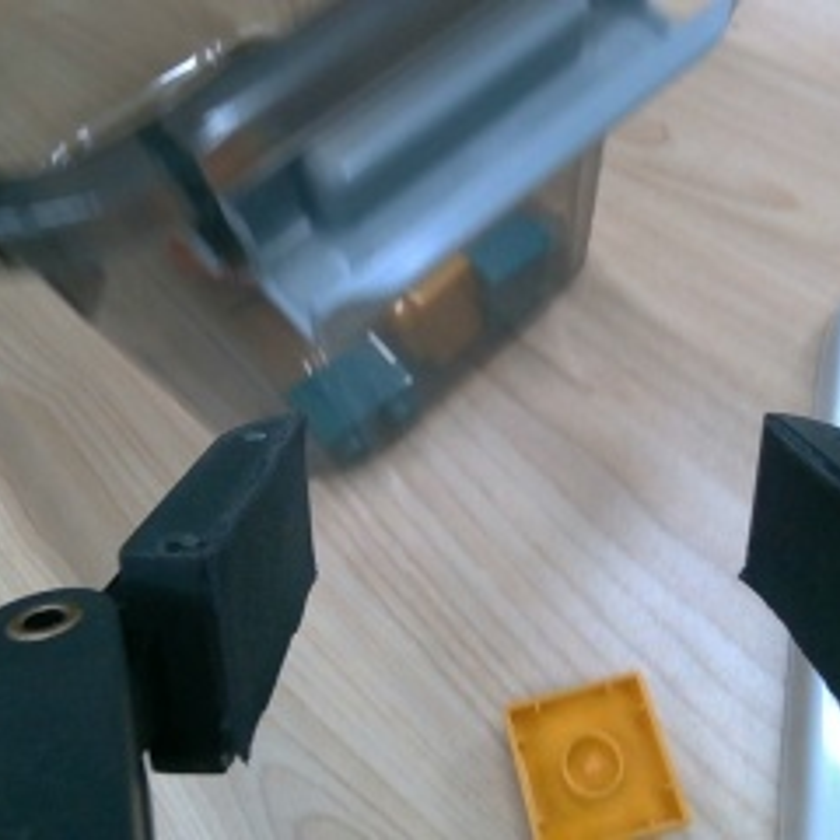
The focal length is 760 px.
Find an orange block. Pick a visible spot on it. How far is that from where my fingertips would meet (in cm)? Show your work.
Where the fingertips would meet: pixel (530, 464), depth ≈ 11.2 cm
Orange block: pixel (600, 778), depth ≈ 16.1 cm
Forward = object depth - fingertip depth = 16.1 - 11.2 = 4.9 cm
Right of the fingertips ≈ 1.9 cm
Down from the fingertips ≈ 7.0 cm
Distance = √(forward² + right² + down²) = √(4.9² + 1.9² + 7.0²) = 8.8 cm
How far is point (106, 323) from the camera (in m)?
0.119
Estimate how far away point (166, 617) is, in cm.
6.8
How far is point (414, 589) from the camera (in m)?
0.197
